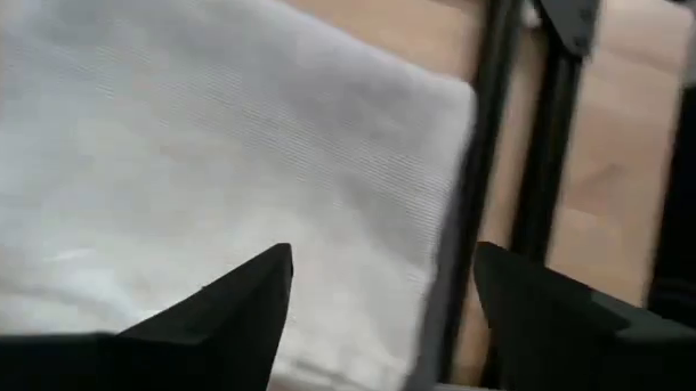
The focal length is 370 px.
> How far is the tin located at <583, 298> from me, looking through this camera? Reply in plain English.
I don't see any tin in this image.
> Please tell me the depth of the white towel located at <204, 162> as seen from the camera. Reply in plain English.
Close to 8.6 inches.
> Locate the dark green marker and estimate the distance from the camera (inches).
I can't spot any dark green marker.
